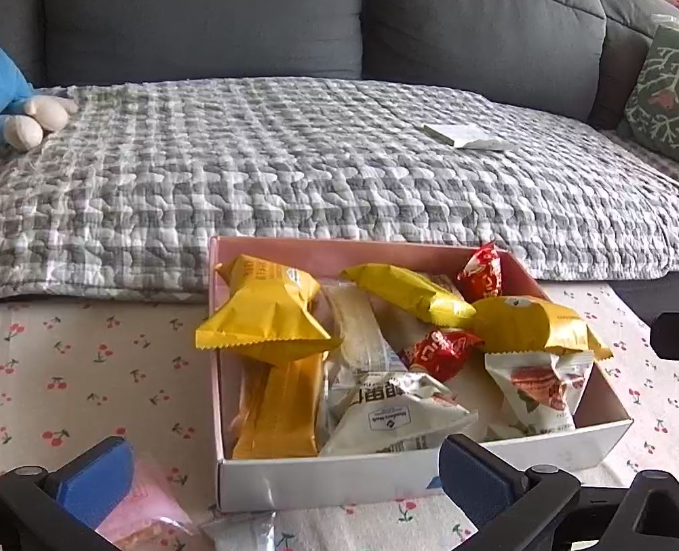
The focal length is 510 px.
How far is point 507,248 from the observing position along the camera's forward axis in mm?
458

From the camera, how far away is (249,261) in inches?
11.95

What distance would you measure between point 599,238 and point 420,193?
8.74 inches

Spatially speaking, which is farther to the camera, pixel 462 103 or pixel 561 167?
pixel 462 103

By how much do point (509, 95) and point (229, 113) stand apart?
0.607m

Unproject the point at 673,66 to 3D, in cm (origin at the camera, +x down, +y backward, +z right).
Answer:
(-50.4, -92.6, 79.1)

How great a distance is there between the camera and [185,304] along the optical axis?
378 mm

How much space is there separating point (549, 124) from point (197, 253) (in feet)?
2.558

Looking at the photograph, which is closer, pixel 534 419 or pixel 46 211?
pixel 534 419

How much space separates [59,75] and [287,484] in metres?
0.770

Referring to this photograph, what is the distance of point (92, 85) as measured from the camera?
710 mm

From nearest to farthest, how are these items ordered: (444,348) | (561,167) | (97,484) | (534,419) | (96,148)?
(97,484), (534,419), (444,348), (96,148), (561,167)

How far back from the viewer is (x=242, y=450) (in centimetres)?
23.7

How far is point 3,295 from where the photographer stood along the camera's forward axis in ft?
1.063

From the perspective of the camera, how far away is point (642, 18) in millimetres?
1036

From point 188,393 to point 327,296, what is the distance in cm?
11.8

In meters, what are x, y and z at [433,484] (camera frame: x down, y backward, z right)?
(0.110, -0.250, 0.052)

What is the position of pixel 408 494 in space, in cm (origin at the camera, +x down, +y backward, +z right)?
(11.7, -25.4, 3.9)

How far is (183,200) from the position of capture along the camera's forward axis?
0.404m

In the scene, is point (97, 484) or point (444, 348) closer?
point (97, 484)

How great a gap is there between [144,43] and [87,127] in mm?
249

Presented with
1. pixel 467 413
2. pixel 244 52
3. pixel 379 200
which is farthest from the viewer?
pixel 244 52

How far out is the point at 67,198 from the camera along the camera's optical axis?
38.7cm
